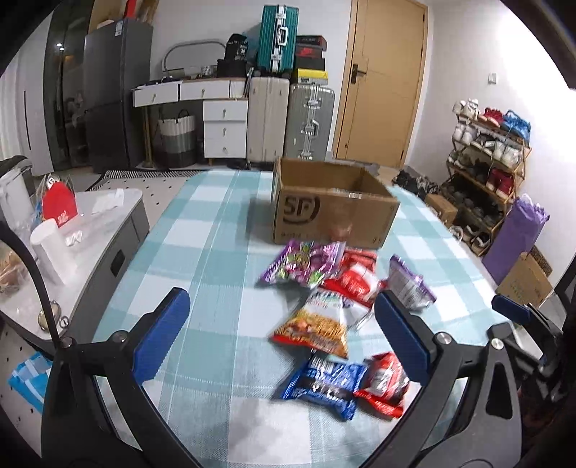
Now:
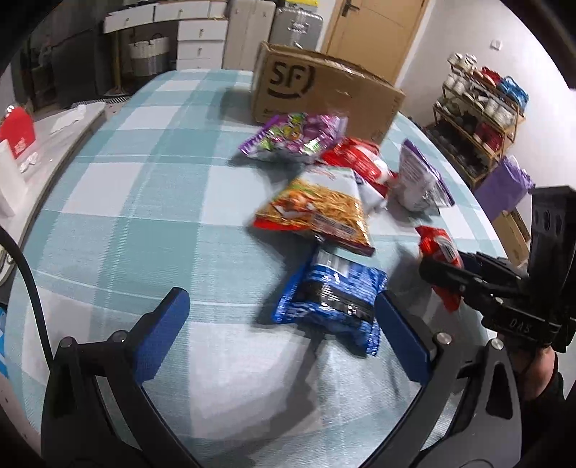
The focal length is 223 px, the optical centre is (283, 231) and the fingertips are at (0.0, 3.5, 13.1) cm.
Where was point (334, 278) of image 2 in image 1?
[321, 376]
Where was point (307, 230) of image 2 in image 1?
[307, 345]
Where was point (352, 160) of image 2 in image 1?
[346, 283]
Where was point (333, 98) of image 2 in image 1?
[336, 218]
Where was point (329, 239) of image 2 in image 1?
[320, 351]
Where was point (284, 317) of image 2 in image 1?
[289, 396]
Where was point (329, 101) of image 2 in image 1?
[334, 221]
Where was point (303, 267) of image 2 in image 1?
[303, 366]
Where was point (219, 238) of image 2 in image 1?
[250, 345]
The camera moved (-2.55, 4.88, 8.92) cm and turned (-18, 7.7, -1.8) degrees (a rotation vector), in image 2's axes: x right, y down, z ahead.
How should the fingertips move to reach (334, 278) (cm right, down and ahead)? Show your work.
Same point in image 1: (321, 376)
Lens distortion: too large to triangulate
Estimated depth ~ 13.5 cm
Right of the camera ~ 3.2 cm
Down from the camera ~ 3.0 cm
Offset = (right, down, depth) - fingertips = (3.2, 3.0, 13.5) - (0.0, 3.5, 13.1) = (3.2, -0.5, 0.4) cm
Between the fingers? maybe
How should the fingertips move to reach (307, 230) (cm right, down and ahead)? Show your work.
Same point in image 1: (307, 345)
Lens distortion: too large to triangulate
Estimated depth ~ 15.1 cm
Right of the camera = (x - centre x) * depth / focal length = (307 - 283) * 15.1 / 223 = 1.6 cm
Down from the camera = (y - centre y) * depth / focal length = (230 - 231) * 15.1 / 223 = -0.1 cm
Offset = (right, down, depth) - fingertips = (1.6, -0.1, 15.1) - (0.0, 3.5, 13.1) = (1.6, -3.6, 2.0) cm
Between the fingers? no
